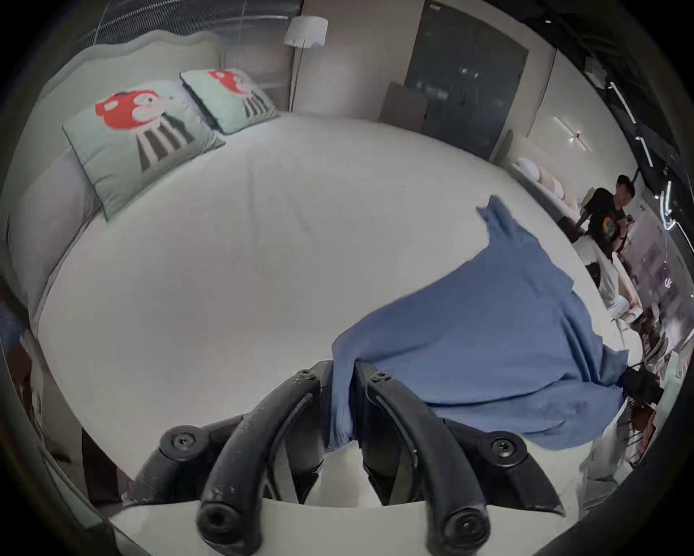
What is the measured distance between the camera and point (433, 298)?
0.208 metres

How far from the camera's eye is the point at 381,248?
26.0 cm

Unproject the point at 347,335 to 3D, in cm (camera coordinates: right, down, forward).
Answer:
(0.0, 5.1, 17.8)

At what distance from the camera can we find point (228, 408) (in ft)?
0.405

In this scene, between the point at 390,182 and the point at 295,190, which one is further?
the point at 390,182

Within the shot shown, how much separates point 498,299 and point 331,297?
21.3cm

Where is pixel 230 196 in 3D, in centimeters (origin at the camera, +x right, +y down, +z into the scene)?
(-19.6, -13.6, 29.2)

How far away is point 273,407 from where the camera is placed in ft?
0.199

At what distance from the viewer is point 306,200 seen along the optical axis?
306 mm

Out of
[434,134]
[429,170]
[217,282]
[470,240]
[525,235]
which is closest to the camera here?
[217,282]

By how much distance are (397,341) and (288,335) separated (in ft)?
0.312

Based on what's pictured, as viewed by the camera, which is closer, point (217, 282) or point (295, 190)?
point (217, 282)

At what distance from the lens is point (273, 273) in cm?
21.1

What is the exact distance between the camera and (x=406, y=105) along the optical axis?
1306mm

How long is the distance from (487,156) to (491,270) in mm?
3114

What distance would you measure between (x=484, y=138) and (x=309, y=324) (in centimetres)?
324.2

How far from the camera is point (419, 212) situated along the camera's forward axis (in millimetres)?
337

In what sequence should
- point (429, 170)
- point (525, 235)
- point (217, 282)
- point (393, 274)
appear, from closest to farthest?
point (217, 282) → point (393, 274) → point (525, 235) → point (429, 170)

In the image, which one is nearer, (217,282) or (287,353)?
(287,353)

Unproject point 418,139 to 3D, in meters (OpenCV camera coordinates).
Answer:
(0.346, -0.677, 0.825)

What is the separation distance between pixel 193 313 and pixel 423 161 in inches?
27.11

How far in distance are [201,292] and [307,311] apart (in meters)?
0.118

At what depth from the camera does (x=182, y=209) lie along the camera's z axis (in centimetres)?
26.1
